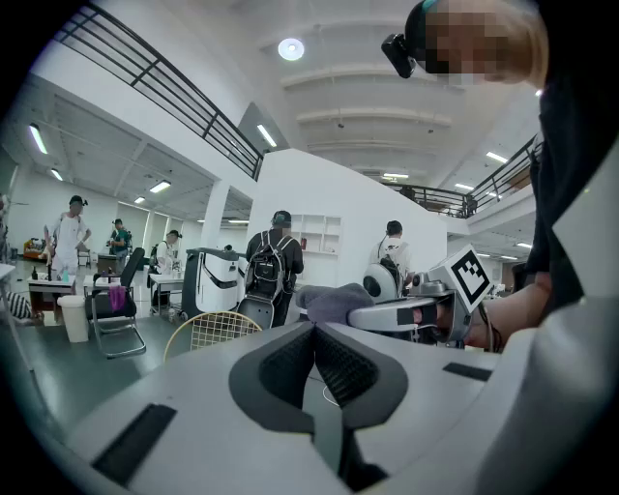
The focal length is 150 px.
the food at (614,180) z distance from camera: not in this picture
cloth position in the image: (334,304)
